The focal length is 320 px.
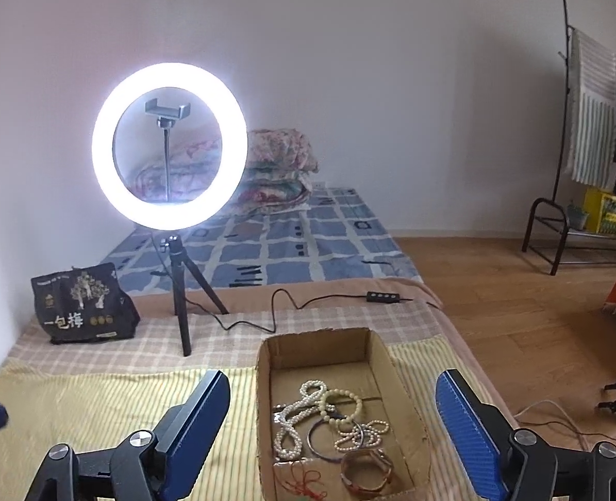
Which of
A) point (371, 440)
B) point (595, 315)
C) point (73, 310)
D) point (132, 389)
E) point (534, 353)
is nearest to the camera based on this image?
point (371, 440)

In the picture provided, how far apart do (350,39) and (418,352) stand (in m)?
1.575

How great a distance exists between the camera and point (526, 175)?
169.7 cm

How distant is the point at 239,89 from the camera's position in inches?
58.37

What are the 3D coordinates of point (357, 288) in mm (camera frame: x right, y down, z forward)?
(109, 83, 694)

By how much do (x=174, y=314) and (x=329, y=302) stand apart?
0.328 m

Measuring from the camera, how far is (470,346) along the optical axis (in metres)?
0.948

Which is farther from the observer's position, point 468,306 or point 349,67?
point 349,67

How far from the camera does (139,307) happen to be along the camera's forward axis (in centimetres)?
64.2

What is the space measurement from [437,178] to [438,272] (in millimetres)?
610

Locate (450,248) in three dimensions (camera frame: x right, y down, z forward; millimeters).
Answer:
(819, -23, 1704)

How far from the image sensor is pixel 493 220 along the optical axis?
6.014 feet

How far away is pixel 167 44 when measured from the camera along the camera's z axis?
1334mm

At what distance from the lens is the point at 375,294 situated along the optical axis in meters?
0.647

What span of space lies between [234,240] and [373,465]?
2.783ft

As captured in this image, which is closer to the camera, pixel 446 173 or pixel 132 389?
pixel 132 389

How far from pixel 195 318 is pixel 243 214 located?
72.2 centimetres

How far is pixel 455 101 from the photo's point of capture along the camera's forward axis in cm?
152.6

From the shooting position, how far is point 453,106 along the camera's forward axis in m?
1.539

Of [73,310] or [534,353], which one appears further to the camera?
[534,353]

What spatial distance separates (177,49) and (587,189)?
8.381 feet

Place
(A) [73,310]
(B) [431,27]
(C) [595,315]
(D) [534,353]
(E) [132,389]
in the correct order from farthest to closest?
1. (B) [431,27]
2. (C) [595,315]
3. (D) [534,353]
4. (A) [73,310]
5. (E) [132,389]

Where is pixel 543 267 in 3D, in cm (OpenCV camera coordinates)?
(135.8, 5.9, 147.7)
